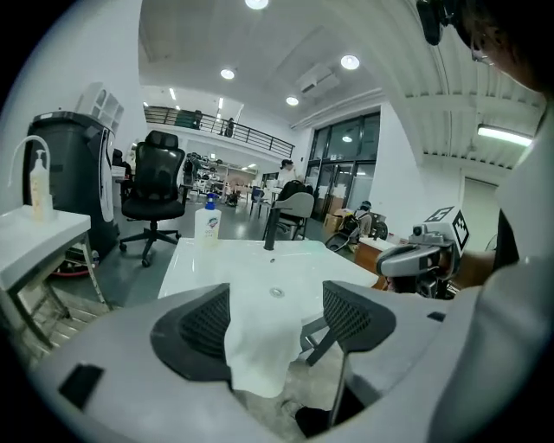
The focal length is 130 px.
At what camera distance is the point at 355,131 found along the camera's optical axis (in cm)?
411.9

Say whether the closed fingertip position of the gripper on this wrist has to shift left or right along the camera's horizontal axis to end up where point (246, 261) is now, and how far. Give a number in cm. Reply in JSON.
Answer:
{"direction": "left", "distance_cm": 11.9}

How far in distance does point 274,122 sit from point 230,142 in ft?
8.54

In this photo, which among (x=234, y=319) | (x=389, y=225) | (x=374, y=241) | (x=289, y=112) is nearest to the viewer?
(x=234, y=319)

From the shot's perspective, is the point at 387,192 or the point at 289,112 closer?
the point at 387,192

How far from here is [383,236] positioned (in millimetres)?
2038

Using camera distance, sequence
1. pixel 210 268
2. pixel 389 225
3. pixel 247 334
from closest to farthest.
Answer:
pixel 247 334 → pixel 210 268 → pixel 389 225

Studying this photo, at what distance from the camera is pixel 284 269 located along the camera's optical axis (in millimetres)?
437

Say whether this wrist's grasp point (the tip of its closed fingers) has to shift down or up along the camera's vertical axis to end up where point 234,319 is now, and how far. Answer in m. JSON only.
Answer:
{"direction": "down", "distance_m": 0.130}

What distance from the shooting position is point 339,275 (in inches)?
17.21

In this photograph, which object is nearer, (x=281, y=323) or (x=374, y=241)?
(x=281, y=323)

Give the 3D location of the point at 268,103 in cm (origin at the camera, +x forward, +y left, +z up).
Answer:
(500.5, 48.5, 555.2)

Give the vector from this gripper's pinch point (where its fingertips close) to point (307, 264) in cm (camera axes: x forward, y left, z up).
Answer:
(39.0, -10.7, -12.6)

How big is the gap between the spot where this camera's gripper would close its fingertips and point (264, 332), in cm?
16.6

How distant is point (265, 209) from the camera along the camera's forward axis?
402.2cm

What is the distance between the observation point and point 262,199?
326.6 centimetres

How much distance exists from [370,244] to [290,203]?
93.8 cm

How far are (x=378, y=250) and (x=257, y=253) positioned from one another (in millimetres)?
1197

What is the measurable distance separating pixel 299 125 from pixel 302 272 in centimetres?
761.0

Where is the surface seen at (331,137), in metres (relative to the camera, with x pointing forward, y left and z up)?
(5.095, -2.392, 3.733)

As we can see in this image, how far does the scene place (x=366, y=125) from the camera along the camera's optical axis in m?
3.70

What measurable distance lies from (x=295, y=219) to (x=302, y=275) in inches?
48.06

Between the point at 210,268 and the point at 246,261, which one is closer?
the point at 210,268

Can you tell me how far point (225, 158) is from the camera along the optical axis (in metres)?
5.68

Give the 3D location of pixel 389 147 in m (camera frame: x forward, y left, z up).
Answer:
(2.813, -3.172, 2.082)

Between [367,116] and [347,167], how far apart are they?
7.380 feet

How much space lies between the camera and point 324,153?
211.53 inches
